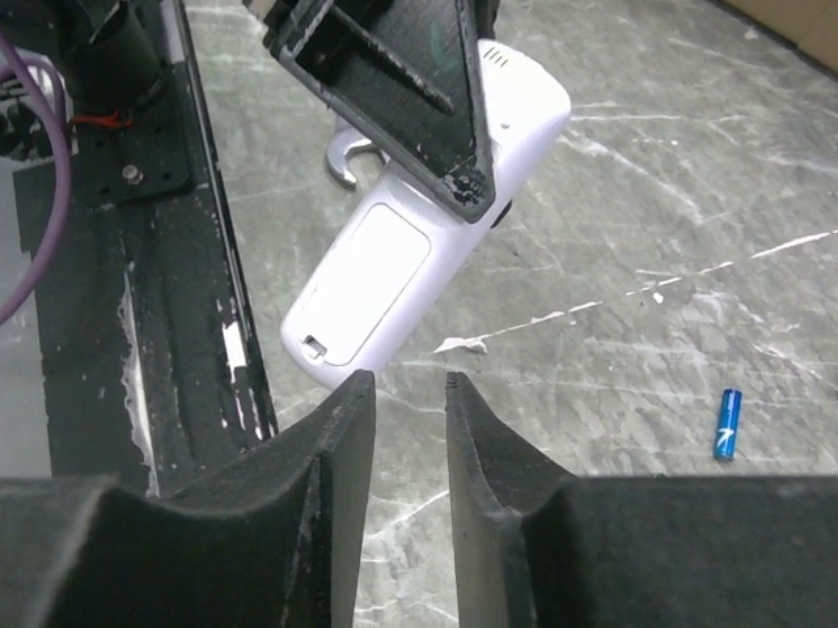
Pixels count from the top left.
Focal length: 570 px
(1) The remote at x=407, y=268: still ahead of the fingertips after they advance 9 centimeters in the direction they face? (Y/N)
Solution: N
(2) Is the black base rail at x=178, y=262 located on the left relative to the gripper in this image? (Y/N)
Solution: Y
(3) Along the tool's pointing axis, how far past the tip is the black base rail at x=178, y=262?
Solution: 179 millimeters.
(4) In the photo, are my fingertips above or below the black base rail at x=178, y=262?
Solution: Below.
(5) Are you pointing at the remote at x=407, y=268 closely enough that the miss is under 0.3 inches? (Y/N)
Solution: N
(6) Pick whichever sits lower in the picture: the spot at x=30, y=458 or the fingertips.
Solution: The spot at x=30, y=458.
